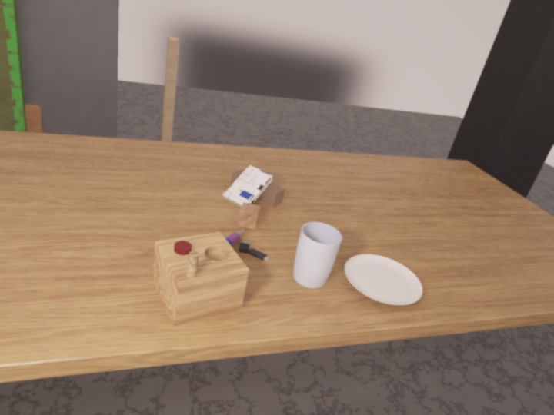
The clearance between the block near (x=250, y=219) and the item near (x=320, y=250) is 130 mm.
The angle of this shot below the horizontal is 28°.
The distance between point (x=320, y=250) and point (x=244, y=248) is 155 mm.
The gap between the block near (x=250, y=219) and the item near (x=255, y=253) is 72 mm.
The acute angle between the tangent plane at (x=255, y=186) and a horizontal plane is 30°.
